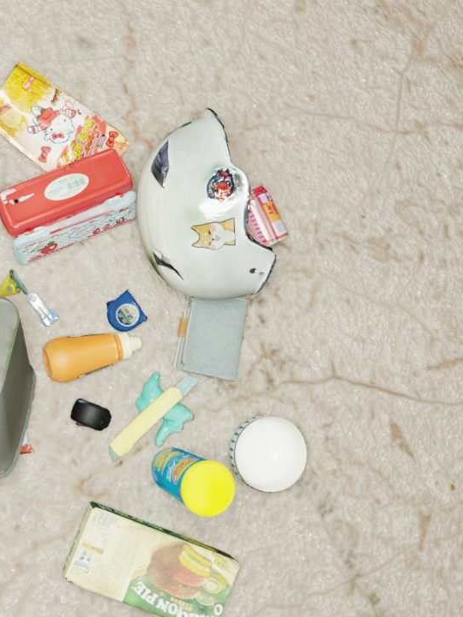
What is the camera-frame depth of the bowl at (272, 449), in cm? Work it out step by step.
Edges: (229, 453), (307, 453)
Actual size parallel to the image plane ≈ 11.9 cm
Size in the image = 307 − 229 = 78 px
Focal length ≈ 790 px
Depth = focal length × actual size / size in the image = 790 × 11.9 / 78 = 120.5 cm
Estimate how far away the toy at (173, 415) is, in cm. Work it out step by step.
Edges: (143, 385), (181, 430)
Actual size parallel to the image plane ≈ 8.9 cm
Size in the image = √((181 − 143)² + (430 − 385)²) = 59 px
Depth = focal length × actual size / size in the image = 790 × 8.9 / 59 = 119.2 cm
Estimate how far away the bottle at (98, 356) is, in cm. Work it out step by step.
Edges: (45, 368), (139, 337)
Actual size parallel to the image plane ≈ 14.9 cm
Size in the image = √((139 − 45)² + (368 − 337)²) = 99 px
Depth = focal length × actual size / size in the image = 790 × 14.9 / 99 = 118.9 cm
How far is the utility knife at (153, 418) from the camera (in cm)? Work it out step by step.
Edges: (191, 376), (110, 457)
Actual size parallel to the image plane ≈ 17.1 cm
Size in the image = √((191 − 110)² + (457 − 376)²) = 115 px
Depth = focal length × actual size / size in the image = 790 × 17.1 / 115 = 117.5 cm
